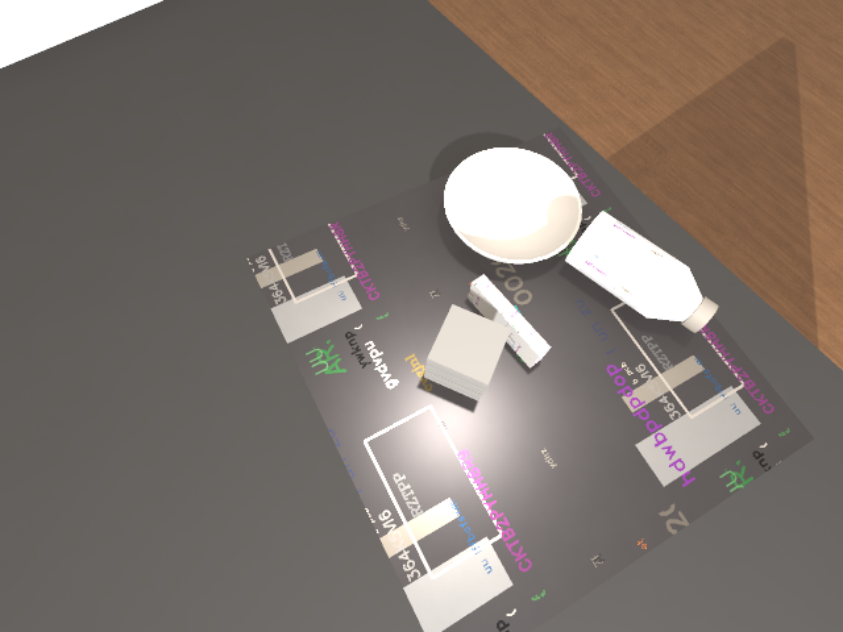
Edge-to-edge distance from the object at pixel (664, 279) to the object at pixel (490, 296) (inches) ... 3
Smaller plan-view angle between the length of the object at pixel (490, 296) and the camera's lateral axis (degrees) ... 52
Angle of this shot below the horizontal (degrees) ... 67
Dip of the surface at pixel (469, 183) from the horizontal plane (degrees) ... 42
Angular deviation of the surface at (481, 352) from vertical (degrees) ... 90
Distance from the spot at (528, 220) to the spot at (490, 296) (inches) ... 4
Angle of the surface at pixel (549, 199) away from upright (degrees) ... 54
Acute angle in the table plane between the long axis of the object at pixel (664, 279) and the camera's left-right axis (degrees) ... 40
